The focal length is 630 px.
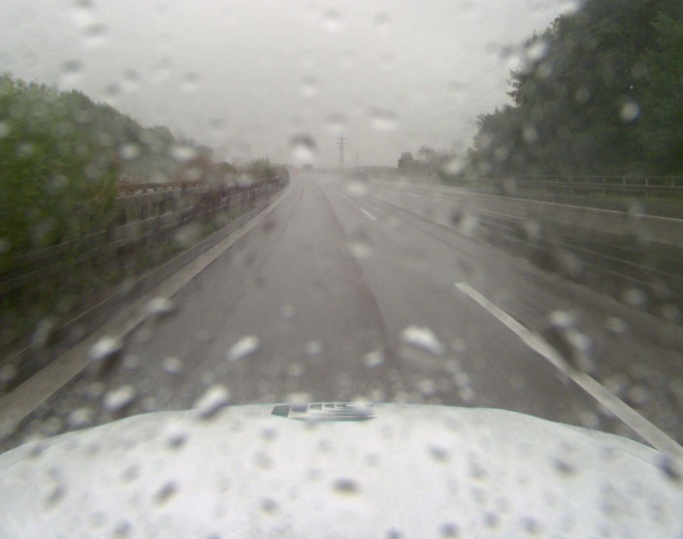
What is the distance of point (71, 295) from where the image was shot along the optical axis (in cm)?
724

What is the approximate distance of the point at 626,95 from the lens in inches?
1620

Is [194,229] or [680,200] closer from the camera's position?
[194,229]

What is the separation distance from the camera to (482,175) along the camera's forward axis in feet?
174

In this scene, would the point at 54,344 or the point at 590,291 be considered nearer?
the point at 54,344

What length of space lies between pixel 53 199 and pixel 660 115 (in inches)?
1213

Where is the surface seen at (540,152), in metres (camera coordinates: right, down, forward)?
(15.31, -9.18, 48.43)

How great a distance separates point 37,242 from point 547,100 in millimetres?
49574

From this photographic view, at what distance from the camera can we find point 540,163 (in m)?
51.4

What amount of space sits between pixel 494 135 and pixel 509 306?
51.9 m

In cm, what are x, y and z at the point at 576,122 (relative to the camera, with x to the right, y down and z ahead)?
(1822, -1150, 4861)

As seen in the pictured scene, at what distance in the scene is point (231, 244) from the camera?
44.1ft

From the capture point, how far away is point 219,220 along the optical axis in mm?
16638

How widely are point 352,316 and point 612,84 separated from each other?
3859cm

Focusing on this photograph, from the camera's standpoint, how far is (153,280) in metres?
8.54

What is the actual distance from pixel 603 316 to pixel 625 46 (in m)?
37.9

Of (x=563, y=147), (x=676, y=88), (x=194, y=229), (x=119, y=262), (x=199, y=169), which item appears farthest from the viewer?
(x=563, y=147)

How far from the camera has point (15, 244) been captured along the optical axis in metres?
5.28

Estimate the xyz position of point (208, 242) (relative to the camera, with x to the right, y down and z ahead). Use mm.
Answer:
(-2910, -638, 13457)

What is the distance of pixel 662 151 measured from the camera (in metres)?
29.2

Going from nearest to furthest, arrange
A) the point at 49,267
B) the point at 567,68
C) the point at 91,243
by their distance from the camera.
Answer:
the point at 49,267
the point at 91,243
the point at 567,68

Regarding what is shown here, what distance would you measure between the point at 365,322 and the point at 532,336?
62.5 inches

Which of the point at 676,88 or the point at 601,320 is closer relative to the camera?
the point at 601,320
